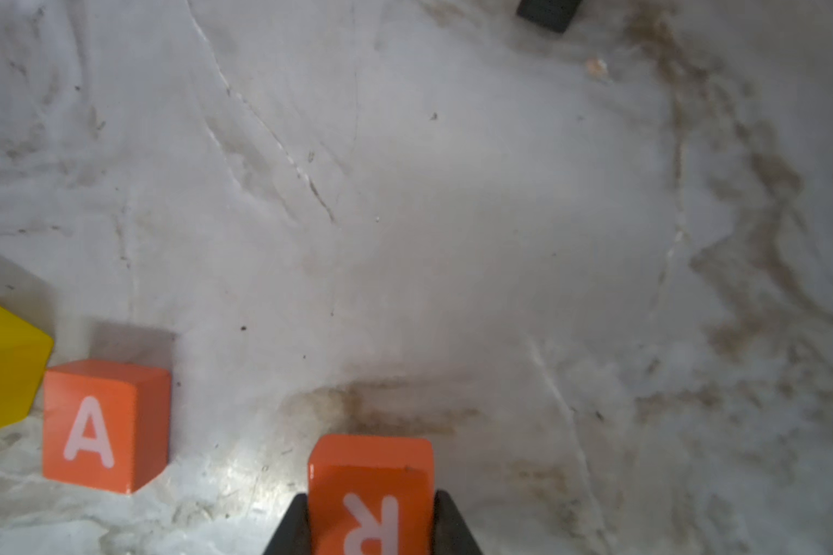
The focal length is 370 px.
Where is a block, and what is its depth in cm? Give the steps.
Pixel: (370, 476)
Edges: (308, 511), (432, 517)
Size in pixels = sqrt((432 - 308)**2 + (517 - 511)**2) = 124 px
Real size ~ 2.9 cm
Distance from the camera = focal length * real size / size in pixels = 370 * 2.9 / 124 = 8.7 cm
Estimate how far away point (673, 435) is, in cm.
9.6
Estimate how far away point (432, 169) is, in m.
0.10
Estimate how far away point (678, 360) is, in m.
0.09
